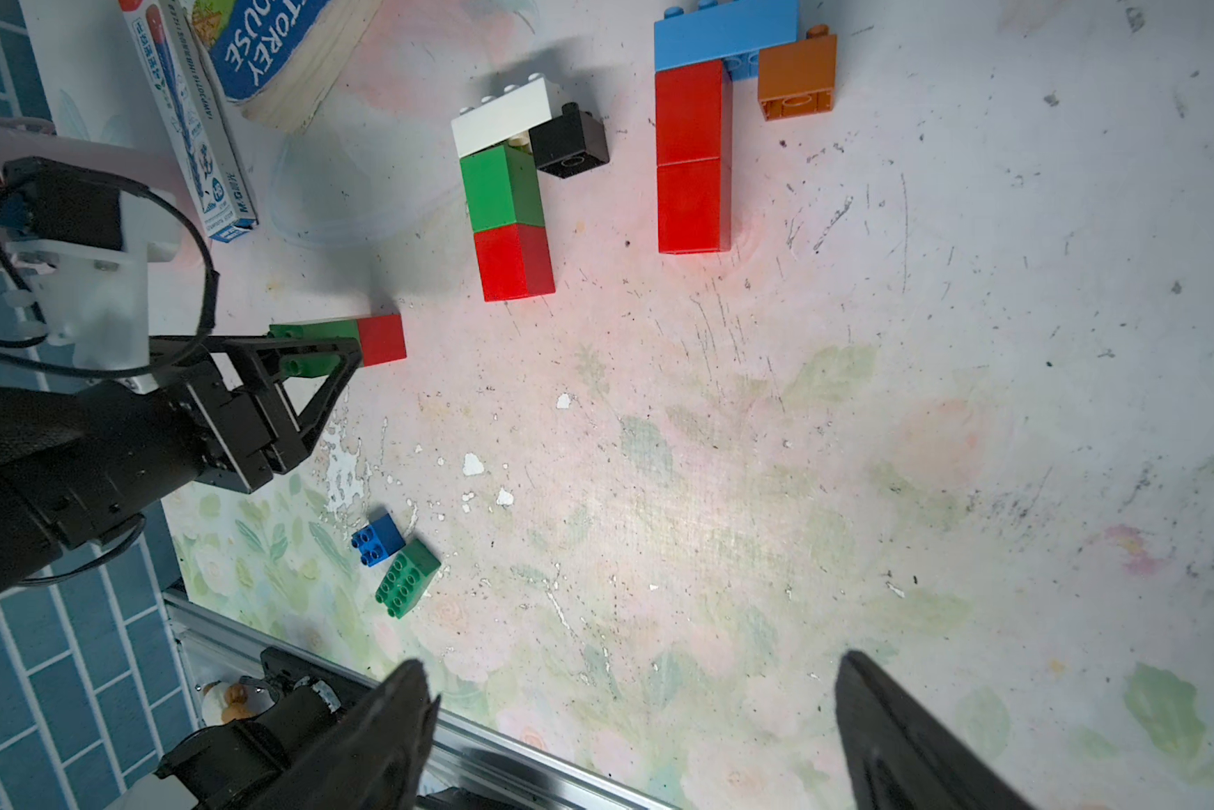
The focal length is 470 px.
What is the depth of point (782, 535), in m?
0.290
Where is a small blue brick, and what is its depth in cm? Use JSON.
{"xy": [380, 541], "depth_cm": 40.5}
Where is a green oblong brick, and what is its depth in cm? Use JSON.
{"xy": [501, 180], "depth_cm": 27.0}
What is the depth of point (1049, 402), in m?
0.226
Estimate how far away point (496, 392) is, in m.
0.345
